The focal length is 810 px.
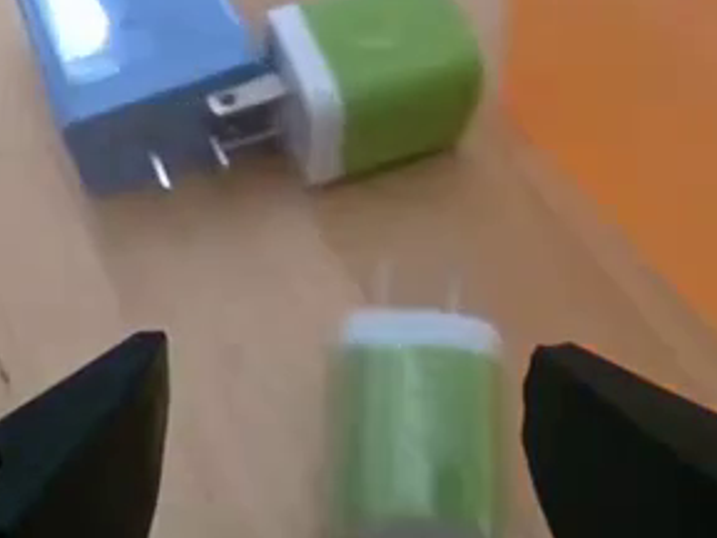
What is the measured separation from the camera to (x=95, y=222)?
17.6 centimetres

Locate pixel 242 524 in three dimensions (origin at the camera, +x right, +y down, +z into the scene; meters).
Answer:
(-0.021, 0.047, 0.149)

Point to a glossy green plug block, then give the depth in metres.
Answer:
(412,427), 0.144 metres

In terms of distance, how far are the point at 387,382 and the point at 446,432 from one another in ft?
0.045

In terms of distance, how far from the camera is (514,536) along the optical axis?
0.495ft

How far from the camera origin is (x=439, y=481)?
0.140 m

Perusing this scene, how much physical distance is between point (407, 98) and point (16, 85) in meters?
0.101

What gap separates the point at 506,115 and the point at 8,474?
0.155m

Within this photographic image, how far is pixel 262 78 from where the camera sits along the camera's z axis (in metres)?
0.168

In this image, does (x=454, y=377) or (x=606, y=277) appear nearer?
(x=454, y=377)

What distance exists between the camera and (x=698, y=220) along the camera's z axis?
18.3 cm

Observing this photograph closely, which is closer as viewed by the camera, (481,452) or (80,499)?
(80,499)

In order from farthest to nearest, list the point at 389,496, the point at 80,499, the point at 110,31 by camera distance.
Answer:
1. the point at 110,31
2. the point at 389,496
3. the point at 80,499

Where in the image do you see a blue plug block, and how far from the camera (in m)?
[125,16], 0.169 m

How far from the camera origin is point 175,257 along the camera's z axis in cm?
17.3

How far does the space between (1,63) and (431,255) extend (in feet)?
0.393

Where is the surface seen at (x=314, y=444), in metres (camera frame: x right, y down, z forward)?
(-0.009, 0.033, 0.156)

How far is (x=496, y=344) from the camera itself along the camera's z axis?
15.9 centimetres

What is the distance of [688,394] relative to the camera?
16.6cm
